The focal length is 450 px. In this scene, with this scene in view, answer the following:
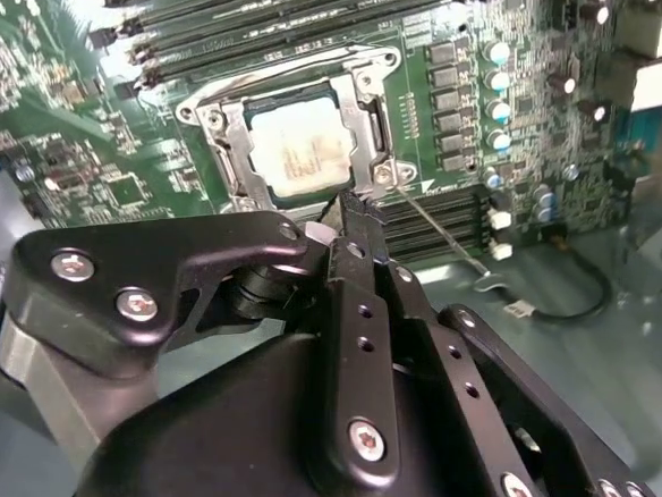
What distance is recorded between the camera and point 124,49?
182 mm

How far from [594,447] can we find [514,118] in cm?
16.3

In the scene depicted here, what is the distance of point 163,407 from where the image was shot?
6.1cm

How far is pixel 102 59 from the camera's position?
7.35 inches

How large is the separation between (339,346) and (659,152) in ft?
0.684

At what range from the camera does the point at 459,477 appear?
0.228 feet

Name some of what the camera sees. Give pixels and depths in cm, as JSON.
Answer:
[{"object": "thin locking lever", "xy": [448, 239], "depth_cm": 24.6}, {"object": "cpu cover", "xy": [371, 110], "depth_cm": 20.6}]

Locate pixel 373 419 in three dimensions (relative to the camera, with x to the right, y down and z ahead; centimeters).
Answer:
(0.6, 2.5, 6.6)

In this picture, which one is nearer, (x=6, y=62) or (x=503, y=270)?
(x=6, y=62)

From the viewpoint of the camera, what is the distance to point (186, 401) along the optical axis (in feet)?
0.207

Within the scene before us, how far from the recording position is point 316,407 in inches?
2.68

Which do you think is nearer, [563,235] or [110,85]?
[110,85]

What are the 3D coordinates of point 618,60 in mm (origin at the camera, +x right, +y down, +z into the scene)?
(121, -79, 190)

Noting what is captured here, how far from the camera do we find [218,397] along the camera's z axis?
0.066 meters

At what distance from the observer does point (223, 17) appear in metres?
0.179

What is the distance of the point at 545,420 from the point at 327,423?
57 mm

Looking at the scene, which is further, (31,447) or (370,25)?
(31,447)
